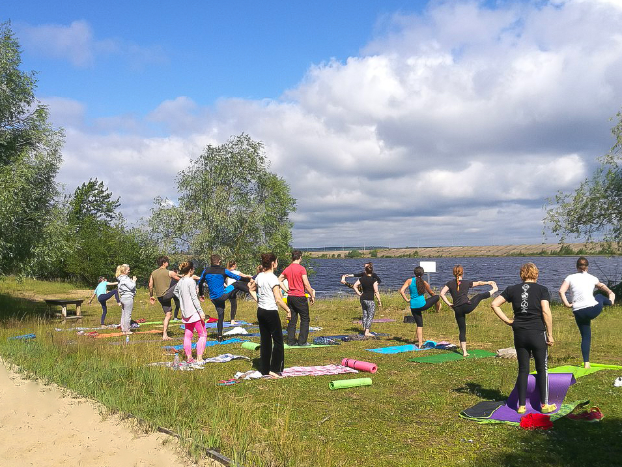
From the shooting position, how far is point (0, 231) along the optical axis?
1585cm

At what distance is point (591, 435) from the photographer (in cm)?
601

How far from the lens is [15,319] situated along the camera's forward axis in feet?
52.4

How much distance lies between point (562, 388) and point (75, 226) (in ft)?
53.5

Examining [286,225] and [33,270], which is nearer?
[33,270]

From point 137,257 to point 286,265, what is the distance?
39.5 ft

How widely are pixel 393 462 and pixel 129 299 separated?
1049cm

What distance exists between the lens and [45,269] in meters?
20.5

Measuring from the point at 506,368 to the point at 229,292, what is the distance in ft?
22.3

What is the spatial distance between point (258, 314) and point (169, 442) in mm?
3351

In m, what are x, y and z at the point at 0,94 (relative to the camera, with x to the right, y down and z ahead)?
(-9.20, -4.11, 16.34)

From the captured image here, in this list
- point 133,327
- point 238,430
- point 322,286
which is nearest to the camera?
point 238,430

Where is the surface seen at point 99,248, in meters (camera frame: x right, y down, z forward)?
(-15.89, 1.10, 41.28)

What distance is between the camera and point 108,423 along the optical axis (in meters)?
6.65

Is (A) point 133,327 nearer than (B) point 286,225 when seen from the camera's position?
Yes

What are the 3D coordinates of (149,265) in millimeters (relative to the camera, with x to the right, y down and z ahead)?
(-12476, 2492, 42427)

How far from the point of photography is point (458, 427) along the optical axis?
6399 mm

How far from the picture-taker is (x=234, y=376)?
29.9 feet

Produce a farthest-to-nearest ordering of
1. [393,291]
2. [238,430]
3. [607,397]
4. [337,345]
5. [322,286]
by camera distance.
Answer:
[322,286], [393,291], [337,345], [607,397], [238,430]

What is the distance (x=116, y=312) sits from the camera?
21.9m

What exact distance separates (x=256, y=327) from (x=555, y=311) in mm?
11604

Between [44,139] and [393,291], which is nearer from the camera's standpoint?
[44,139]

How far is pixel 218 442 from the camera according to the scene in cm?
564
